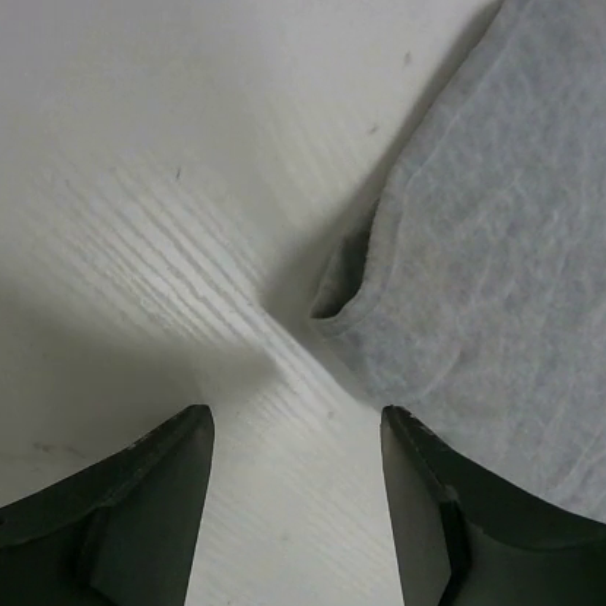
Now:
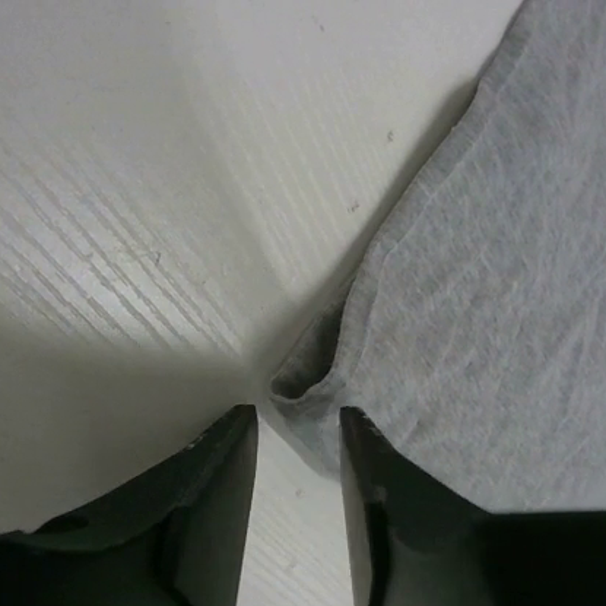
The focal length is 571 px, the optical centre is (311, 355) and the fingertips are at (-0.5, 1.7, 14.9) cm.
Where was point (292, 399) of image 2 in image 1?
[329, 317]
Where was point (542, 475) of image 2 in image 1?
[601, 421]
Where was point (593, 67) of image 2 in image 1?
out of view
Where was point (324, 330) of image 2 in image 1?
[351, 250]
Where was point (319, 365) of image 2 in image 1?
[349, 280]
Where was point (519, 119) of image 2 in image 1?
[546, 34]
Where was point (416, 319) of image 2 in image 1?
[447, 245]
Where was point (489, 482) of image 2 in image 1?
[538, 423]
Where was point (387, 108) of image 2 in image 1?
[403, 30]
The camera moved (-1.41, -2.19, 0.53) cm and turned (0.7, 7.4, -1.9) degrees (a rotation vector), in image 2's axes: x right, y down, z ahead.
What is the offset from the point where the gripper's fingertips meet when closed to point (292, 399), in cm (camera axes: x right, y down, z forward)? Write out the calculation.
In image 1: (329, 317)
Lens distortion: small
Without the rotation = (329, 317) rotated by (-0.7, -7.4, 1.9) degrees = (256, 323)
Shift in y = 323 − 399 = -76 px
Pixels from centre = 323 − 355 = -32 px
Depth = (focal length × move down − pixels from centre × move ahead) ÷ shift = (571 × (-2.19) − (-32) × 0.53) ÷ (-76) = (-1250.49 − (-16.96)) ÷ (-76) = -1233.53 ÷ (-76) = 16.2 cm
Right of the camera = (x − centre x) × depth ÷ focal length = (292 − 311) × 16.2 ÷ 571 = -0.5 cm
Down from the camera = (y − centre y) × depth ÷ focal length = (399 − 355) × 16.2 ÷ 571 = 1.2 cm
From the fingertips = (right, down, depth) − fingertips = (-0.5, 1.2, 16.2) − (-0.5, 1.7, 14.9) = (0.0, -0.5, 1.3) cm
Between the fingers? maybe
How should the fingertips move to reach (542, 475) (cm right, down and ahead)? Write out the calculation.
In image 1: (601, 421)
Lens distortion: small
Without the rotation = (601, 421) rotated by (-0.7, -7.4, 1.9) degrees = (512, 432)
Shift in y = 432 − 475 = -43 px
Pixels from centre = 432 − 355 = 77 px
Depth = (focal length × move down − pixels from centre × move ahead) ÷ shift = (571 × (-2.19) − 77 × 0.53) ÷ (-43) = (-1250.49 − 40.81) ÷ (-43) = -1291.3 ÷ (-43) = 30.0 cm
Right of the camera = (x − centre x) × depth ÷ focal length = (542 − 311) × 30.0 ÷ 571 = 12.1 cm
Down from the camera = (y − centre y) × depth ÷ focal length = (475 − 355) × 30.0 ÷ 571 = 6.3 cm
From the fingertips = (right, down, depth) − fingertips = (12.1, 6.3, 30.0) − (-0.5, 1.7, 14.9) = (12.6, 4.6, 15.1) cm
Between the fingers? no
